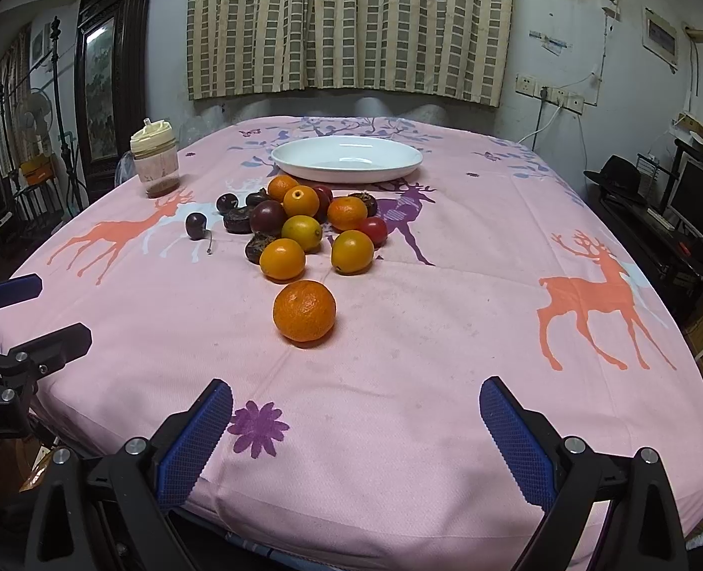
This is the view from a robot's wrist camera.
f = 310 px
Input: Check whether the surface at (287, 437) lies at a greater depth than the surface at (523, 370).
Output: No
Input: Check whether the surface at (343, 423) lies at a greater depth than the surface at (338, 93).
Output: No
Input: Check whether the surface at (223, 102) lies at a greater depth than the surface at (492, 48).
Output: Yes
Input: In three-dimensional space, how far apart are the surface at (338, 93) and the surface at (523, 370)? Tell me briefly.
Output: Close to 134.2 cm.
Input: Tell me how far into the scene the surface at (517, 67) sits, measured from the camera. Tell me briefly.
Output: About 91.7 cm.
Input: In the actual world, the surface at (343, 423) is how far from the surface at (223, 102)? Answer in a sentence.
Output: It comes to 161.7 cm.
